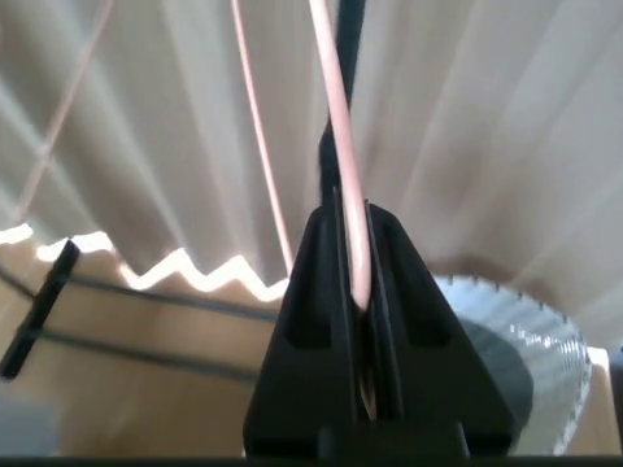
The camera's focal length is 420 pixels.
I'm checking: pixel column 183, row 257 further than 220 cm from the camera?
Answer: no
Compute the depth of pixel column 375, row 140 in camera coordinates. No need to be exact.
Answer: about 67 cm
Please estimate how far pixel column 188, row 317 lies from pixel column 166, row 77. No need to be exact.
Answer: about 66 cm
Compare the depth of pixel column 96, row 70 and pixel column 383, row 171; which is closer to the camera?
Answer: pixel column 96, row 70
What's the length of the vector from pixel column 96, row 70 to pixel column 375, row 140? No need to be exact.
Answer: about 42 cm
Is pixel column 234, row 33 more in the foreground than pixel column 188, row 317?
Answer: yes
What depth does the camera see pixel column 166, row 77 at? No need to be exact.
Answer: about 58 cm
